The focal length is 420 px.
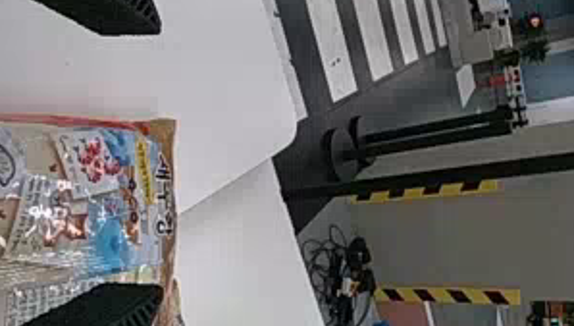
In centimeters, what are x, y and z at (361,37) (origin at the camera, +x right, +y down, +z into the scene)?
(51.7, -86.9, 285.6)

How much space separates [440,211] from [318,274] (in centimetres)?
69.1

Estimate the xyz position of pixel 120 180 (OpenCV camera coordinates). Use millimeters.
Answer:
(-99, 10, 258)

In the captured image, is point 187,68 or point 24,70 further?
point 187,68

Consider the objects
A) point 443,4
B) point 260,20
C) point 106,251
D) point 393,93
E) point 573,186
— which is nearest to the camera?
point 106,251

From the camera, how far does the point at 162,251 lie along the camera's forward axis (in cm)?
28.5

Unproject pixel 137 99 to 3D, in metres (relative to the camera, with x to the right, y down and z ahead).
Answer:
(-0.115, -0.049, 0.333)

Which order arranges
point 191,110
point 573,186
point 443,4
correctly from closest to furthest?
point 191,110 → point 573,186 → point 443,4

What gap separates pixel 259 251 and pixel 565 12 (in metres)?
13.826

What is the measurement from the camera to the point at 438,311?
3.577 m

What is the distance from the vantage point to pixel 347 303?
2070 mm

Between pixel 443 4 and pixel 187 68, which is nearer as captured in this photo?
pixel 187 68

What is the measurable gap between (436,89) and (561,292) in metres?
3.221

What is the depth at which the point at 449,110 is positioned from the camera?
5239 millimetres

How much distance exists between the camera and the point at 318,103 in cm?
222.1

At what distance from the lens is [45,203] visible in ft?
0.713

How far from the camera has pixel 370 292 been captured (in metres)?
2.282

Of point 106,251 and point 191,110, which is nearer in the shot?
point 106,251

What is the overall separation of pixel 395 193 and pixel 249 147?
1.844 m

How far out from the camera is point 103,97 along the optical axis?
308 mm

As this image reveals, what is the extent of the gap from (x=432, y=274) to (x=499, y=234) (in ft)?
1.413

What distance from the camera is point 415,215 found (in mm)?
2144

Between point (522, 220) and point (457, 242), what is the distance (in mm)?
331
